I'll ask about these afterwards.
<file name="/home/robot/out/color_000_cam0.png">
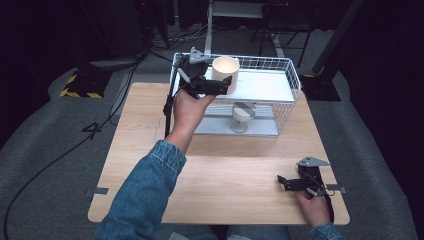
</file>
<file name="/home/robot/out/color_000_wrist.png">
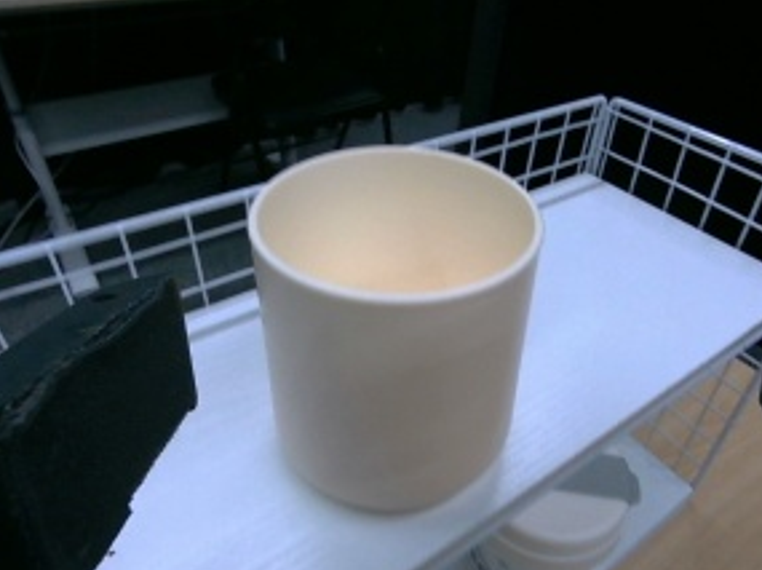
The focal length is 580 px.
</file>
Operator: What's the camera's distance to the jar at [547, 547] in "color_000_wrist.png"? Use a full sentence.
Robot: The range from the camera to the jar at [547, 547] in "color_000_wrist.png" is 0.265 metres.
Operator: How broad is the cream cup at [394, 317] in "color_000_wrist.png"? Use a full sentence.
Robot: For the cream cup at [394, 317] in "color_000_wrist.png", the width is 0.072 metres.
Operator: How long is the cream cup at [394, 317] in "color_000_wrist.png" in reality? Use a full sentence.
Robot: The object referred to as the cream cup at [394, 317] in "color_000_wrist.png" is roughly 0.116 metres long.
